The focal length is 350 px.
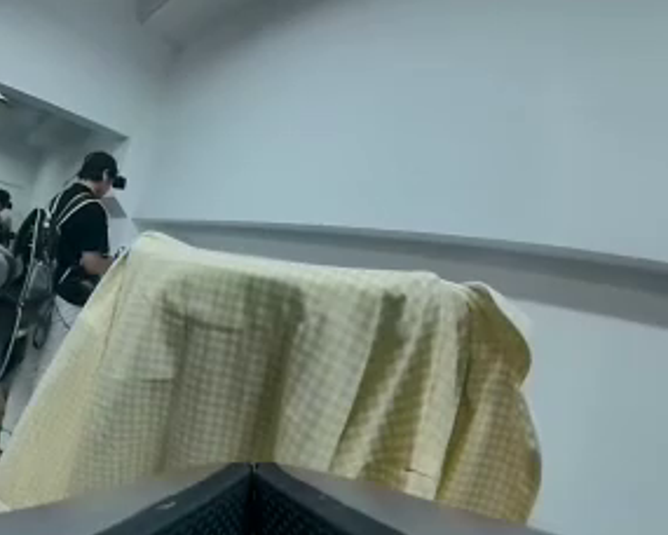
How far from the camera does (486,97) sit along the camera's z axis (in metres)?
1.218

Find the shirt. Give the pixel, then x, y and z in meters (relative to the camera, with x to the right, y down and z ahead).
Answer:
(296, 362), at (-0.019, 0.049, 0.179)

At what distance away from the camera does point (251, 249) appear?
1.853 metres

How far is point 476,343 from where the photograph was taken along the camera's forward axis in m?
0.229

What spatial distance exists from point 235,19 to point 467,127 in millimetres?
2022

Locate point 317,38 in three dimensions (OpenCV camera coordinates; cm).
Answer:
(-4.9, -122.3, 175.5)

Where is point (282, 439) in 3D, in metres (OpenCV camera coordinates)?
(-0.025, 0.091, 0.173)

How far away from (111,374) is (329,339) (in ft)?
0.542

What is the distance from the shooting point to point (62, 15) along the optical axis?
6.155 feet

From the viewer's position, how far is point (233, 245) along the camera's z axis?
1.943 meters

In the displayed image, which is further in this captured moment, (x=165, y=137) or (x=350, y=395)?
(x=165, y=137)

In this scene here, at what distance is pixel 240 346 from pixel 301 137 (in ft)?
5.380

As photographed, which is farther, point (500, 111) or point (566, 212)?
point (500, 111)

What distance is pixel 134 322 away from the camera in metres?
0.218

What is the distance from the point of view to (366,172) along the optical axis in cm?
144.1

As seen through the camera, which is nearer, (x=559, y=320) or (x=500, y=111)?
(x=559, y=320)

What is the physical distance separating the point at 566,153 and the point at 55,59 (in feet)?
10.100

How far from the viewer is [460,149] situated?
1245 mm
